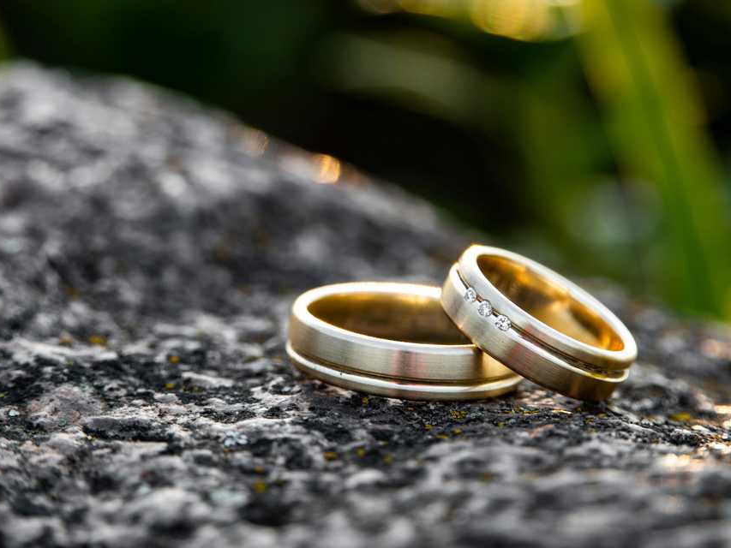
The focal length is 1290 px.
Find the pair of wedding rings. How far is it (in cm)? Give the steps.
Pixel: (464, 335)
Edges: (289, 331), (632, 335)
Apparent size = √((632 - 289)² + (335 - 331)²) = 343 px
Real size ≈ 3.2 cm
Depth = focal length × real size / apparent size = 1290 × 3.2 / 343 = 12.0 cm
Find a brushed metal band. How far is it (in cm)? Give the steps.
Pixel: (402, 386)
Edges: (295, 366), (512, 390)
Apparent size = √((512 - 295)² + (390 - 366)²) = 218 px
Real size ≈ 2.0 cm
Depth = focal length × real size / apparent size = 1290 × 2.0 / 218 = 11.8 cm
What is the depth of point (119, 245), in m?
0.150
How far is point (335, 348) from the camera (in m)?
0.120
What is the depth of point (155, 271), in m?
0.148
